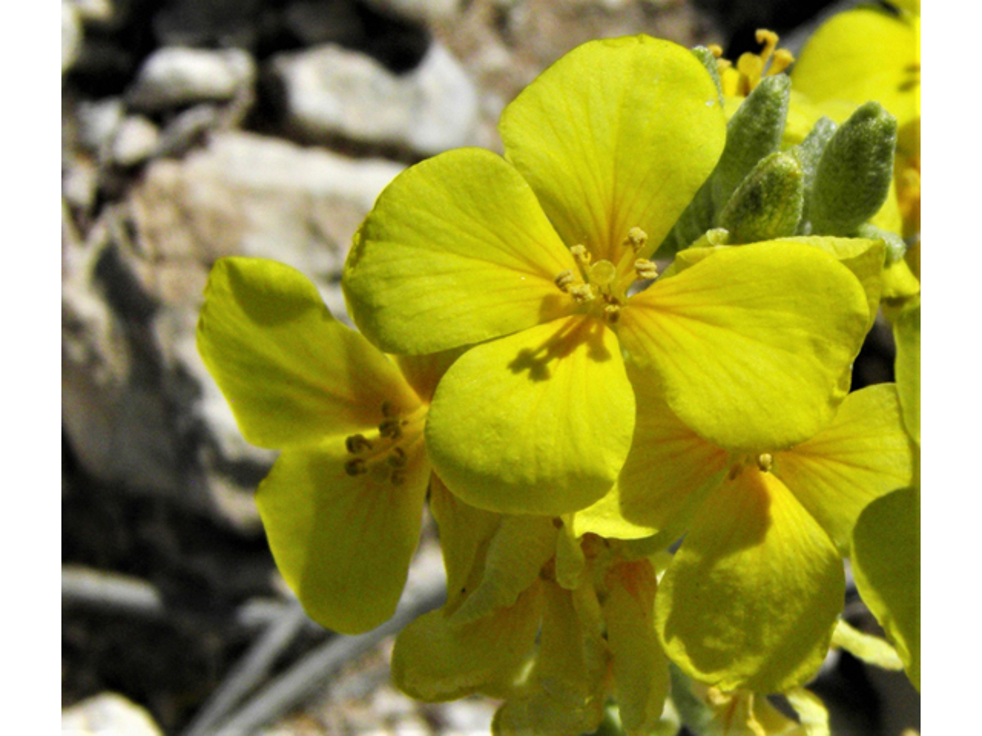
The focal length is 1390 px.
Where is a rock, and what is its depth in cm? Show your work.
Position in the image: (163, 296)
Edge pixels: (108, 480), (276, 140)
Span in the image = √((276 - 108)² + (480 - 140)²) = 379 px
Actual span ≈ 2.9 cm
Depth = focal length · actual span / span in the image = 1390 · 2.9 / 379 = 10.6 cm
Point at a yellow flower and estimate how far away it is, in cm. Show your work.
Position in the image: (582, 276)
Edge pixels: (356, 249), (863, 331)
Span in the image = √((863 - 356)² + (331 - 249)²) = 514 px
Actual span ≈ 1.8 cm
Depth = focal length · actual span / span in the image = 1390 · 1.8 / 514 = 4.9 cm
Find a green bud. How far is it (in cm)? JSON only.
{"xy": [751, 135], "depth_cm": 5.3}
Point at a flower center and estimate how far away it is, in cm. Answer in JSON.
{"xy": [606, 276], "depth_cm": 5.1}
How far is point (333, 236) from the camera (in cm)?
10.4
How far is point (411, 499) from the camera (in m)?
0.056
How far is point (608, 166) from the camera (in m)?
0.050
